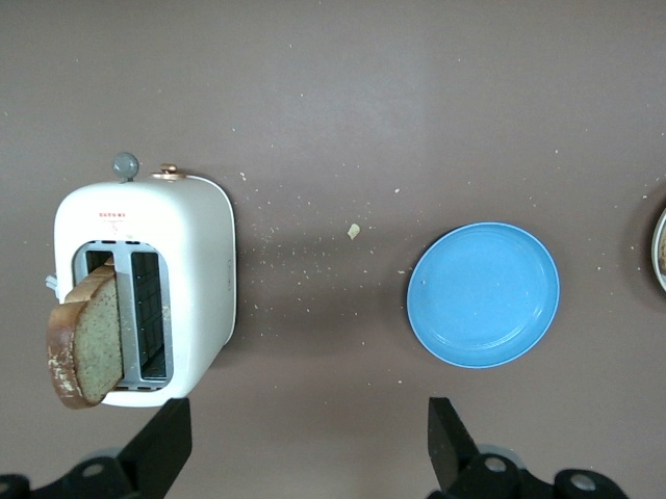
**Question:** To set a cup down as far from the blue plate at <484, 286> as possible, which side of the image should it go on, right or left?
**Answer:** Left.

**Question:** Hit the toaster from its left side, as seen in the image: would it move toward the picture's middle?
**Answer:** Yes.

